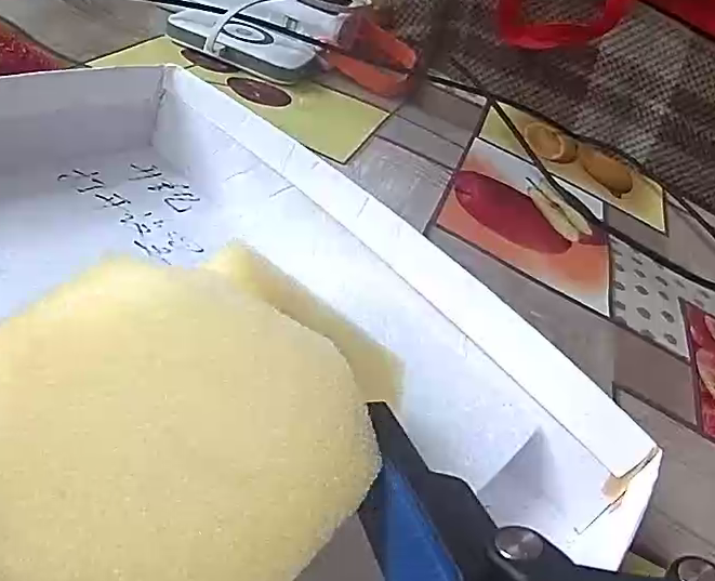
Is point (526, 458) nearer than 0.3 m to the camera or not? yes
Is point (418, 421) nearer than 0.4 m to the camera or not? yes
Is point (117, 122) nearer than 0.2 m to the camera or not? no
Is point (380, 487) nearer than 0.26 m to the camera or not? yes
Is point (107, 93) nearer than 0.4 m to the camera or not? yes
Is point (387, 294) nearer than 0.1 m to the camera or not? no
